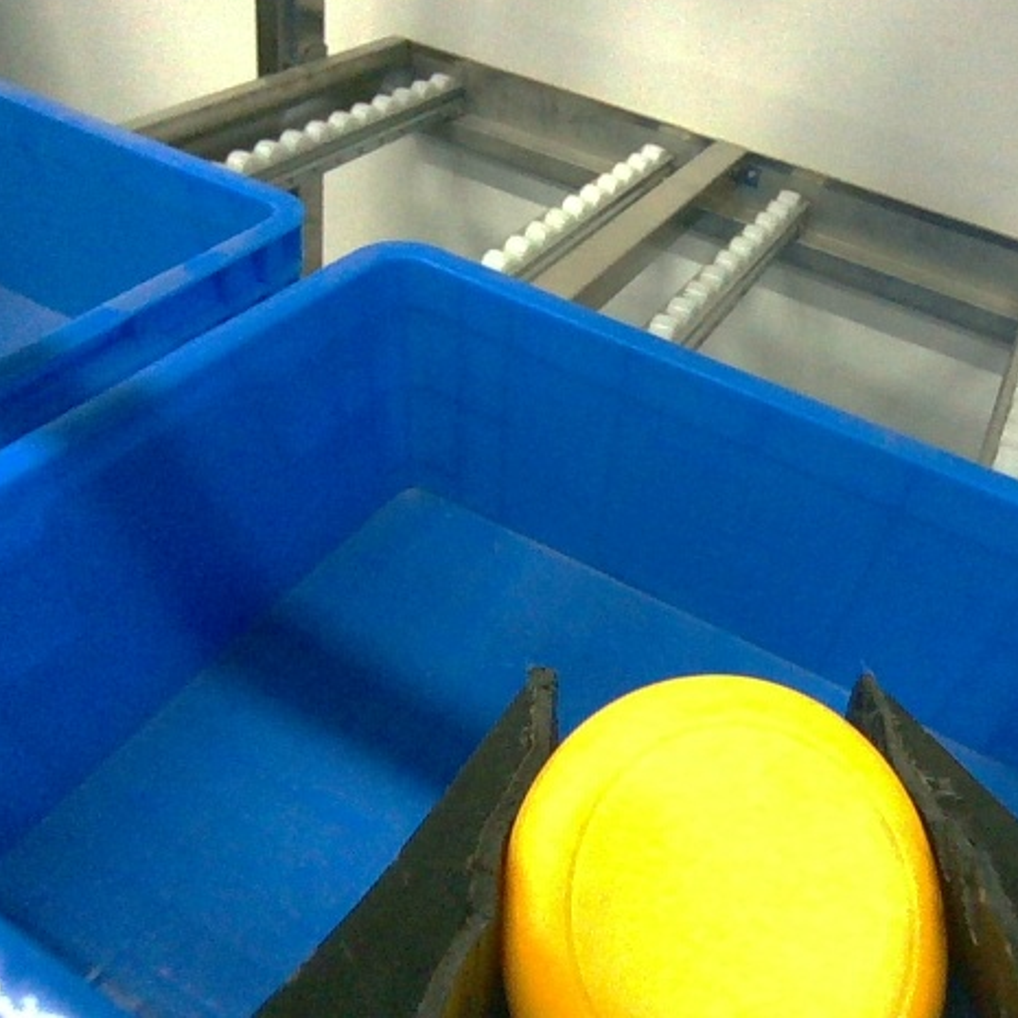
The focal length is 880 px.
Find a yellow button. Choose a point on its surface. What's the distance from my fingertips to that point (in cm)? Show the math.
Where the fingertips would meet: pixel (697, 711), depth: about 10.1 cm
Yellow button: pixel (727, 865), depth: about 6.9 cm
Ahead = object depth - fingertip depth = 6.9 - 10.1 = -3.2 cm
Right of the fingertips: about 0.0 cm
Down from the fingertips: about 0.5 cm
Distance = sqrt(ahead^2 + right^2 + down^2) = sqrt((-3.2)^2 + 0.0^2 + 0.5^2) = 3.2 cm
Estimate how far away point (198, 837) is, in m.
0.38
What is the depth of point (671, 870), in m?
0.07
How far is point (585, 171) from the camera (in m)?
1.03
